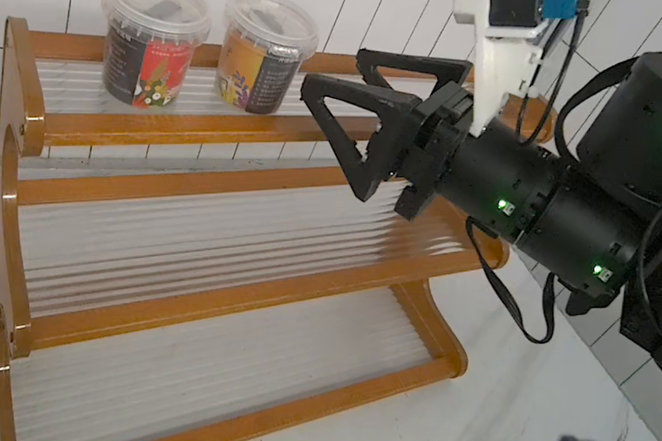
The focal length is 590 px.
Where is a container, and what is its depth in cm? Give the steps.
Location: (157, 12)
Opposite edges: (107, 28), (192, 56)
Size in the image = √((192 − 107)² + (56 − 28)²) = 89 px
Physical size ≈ 5.3 cm
Depth = focal length × physical size ÷ size in the image = 590 × 5.3 ÷ 89 = 35.1 cm
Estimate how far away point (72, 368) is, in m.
0.541
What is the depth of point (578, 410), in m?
0.720
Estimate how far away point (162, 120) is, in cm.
38.4
